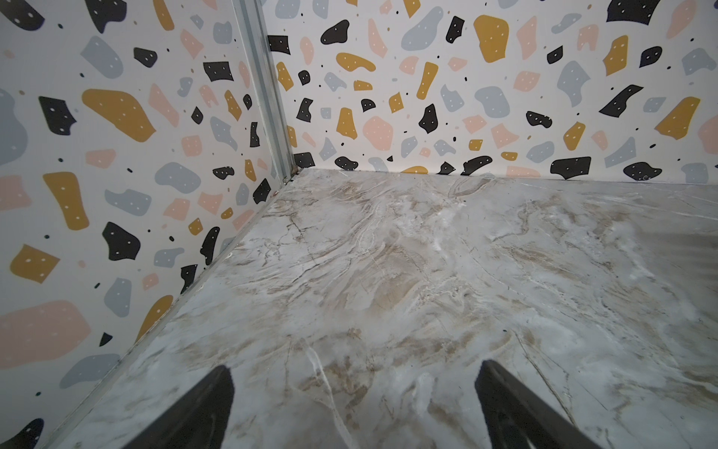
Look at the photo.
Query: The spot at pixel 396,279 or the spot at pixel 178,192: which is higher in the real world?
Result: the spot at pixel 178,192
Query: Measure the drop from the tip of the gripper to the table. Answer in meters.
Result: 0.107 m
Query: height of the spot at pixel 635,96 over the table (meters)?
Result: 0.101 m
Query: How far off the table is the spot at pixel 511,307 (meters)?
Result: 0.000 m
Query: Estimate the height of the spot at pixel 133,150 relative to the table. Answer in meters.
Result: 0.124 m
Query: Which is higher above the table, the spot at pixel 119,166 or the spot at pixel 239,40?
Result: the spot at pixel 239,40
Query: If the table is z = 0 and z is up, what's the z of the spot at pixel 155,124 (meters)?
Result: 0.138 m
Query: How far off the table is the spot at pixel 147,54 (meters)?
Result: 0.199 m
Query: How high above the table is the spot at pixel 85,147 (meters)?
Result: 0.140 m
